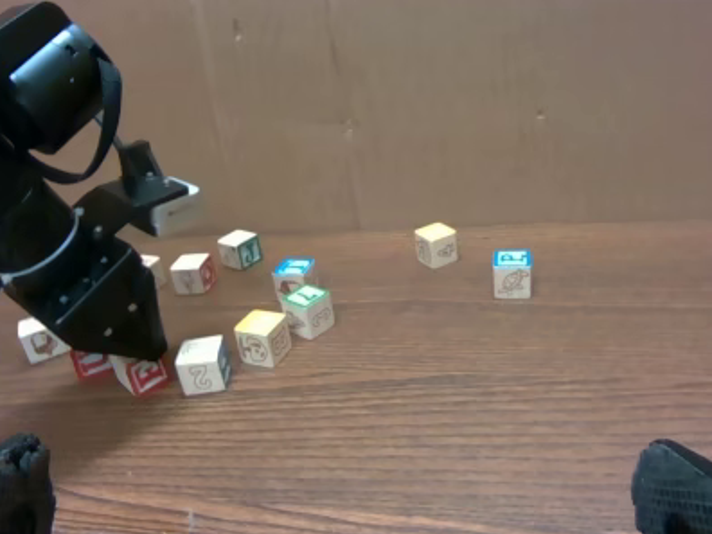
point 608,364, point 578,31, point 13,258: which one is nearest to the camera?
point 13,258

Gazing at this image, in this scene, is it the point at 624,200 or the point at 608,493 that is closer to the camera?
the point at 608,493

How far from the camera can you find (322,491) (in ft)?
1.087

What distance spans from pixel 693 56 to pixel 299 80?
37.0cm

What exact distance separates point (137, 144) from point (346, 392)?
22.5 centimetres

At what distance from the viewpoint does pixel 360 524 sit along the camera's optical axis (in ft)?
1.011

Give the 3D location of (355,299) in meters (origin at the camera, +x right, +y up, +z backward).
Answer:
(-0.001, -0.028, -0.518)

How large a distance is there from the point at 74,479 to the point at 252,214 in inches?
14.89

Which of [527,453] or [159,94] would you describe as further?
[159,94]

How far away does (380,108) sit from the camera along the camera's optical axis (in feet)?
1.947

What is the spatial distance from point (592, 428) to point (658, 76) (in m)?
0.351

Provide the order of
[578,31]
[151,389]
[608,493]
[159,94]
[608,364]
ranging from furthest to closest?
[159,94] → [578,31] → [151,389] → [608,364] → [608,493]

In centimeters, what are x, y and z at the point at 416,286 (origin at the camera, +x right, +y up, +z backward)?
(5.4, -1.7, -52.4)

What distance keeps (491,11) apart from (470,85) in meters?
0.069

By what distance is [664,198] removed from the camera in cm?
57.4

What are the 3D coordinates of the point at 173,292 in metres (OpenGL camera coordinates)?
(-0.181, -0.025, -0.580)

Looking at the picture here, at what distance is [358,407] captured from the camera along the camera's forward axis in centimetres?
39.1

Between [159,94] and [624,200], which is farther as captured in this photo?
[159,94]

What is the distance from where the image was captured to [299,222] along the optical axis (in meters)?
0.676

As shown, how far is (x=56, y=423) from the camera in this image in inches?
16.41

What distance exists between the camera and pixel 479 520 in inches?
11.83

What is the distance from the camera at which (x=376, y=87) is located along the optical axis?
584 millimetres

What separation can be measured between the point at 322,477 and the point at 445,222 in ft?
1.180
